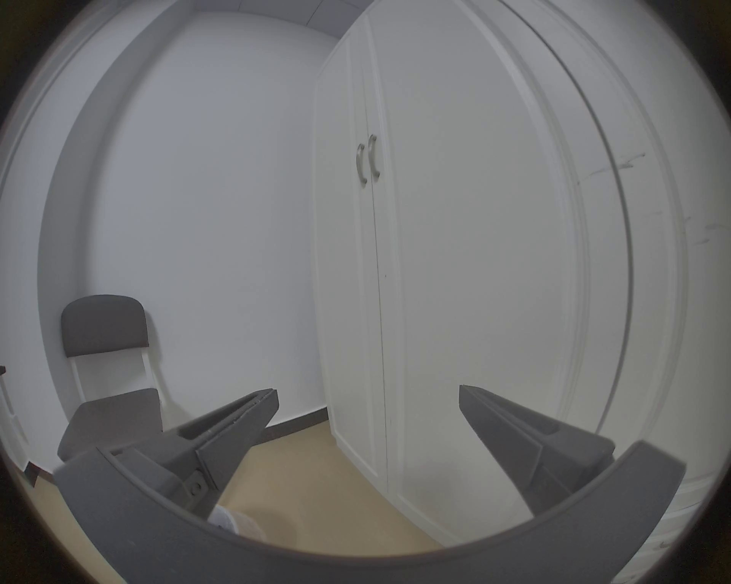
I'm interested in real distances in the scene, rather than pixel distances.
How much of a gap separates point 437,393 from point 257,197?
3.270 feet

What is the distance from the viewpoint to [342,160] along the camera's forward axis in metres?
0.495

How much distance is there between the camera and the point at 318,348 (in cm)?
98.6

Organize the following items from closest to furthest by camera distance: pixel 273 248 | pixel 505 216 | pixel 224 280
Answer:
1. pixel 505 216
2. pixel 224 280
3. pixel 273 248

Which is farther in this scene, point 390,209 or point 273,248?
point 273,248

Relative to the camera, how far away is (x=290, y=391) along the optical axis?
89.4 centimetres

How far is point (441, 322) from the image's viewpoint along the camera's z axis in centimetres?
30.2

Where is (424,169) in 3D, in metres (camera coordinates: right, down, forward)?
(0.098, -0.208, 0.290)

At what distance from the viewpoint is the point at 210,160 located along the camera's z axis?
0.629 m

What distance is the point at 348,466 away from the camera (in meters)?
0.683

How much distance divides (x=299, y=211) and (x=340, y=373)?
769 mm

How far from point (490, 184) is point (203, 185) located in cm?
101.5

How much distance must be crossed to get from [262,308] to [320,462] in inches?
29.55

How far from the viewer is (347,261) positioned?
518mm

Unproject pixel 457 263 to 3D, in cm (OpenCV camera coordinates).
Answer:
(13.3, -4.3, 26.9)

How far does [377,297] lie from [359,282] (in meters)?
0.073

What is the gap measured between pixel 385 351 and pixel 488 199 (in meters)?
0.341

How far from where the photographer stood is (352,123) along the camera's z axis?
0.434m

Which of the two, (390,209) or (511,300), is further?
(390,209)

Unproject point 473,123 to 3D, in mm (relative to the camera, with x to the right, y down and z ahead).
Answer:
(153, -242, 203)

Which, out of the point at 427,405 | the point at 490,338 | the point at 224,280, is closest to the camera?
the point at 490,338

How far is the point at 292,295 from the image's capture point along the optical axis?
903 mm

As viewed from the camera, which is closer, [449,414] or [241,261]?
[449,414]
